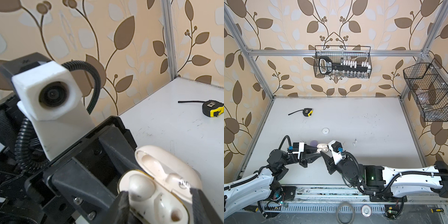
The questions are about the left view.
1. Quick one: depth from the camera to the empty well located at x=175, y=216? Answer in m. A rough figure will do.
0.09 m
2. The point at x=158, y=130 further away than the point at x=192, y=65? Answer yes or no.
no
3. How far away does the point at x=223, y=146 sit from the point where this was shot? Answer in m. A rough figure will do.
0.40 m
